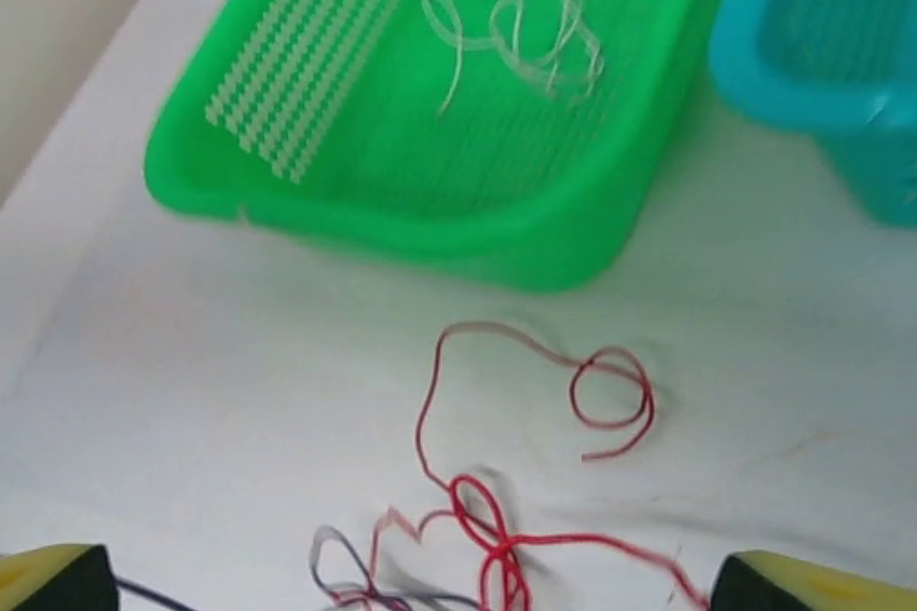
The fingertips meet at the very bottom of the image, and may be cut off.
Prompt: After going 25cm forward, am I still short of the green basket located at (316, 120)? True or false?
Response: true

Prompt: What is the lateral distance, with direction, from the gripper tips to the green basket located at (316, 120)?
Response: left: 5.6cm

